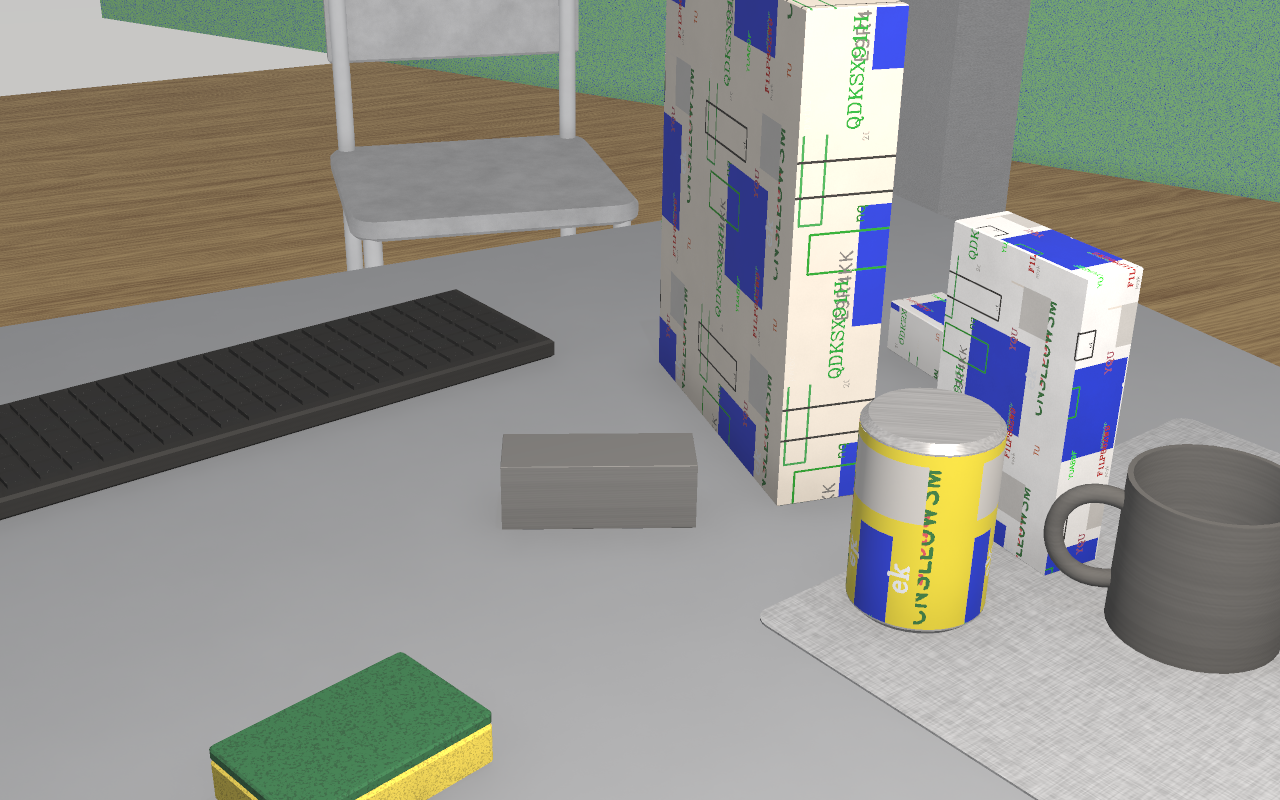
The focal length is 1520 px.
Give me the depth of the block at pixel (598, 481). Give it in cm. Return JSON.

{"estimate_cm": 87.1}

Give an estimate of the distance between the spot at pixel (773, 484) and the spot at pixel (677, 426). Give it in cm. Return JSON.

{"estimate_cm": 11.6}

Find the real distance, not the image one, between the mug at pixel (1187, 562) and the block at pixel (598, 481). Give it in cm. Return JSON.

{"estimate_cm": 32.0}

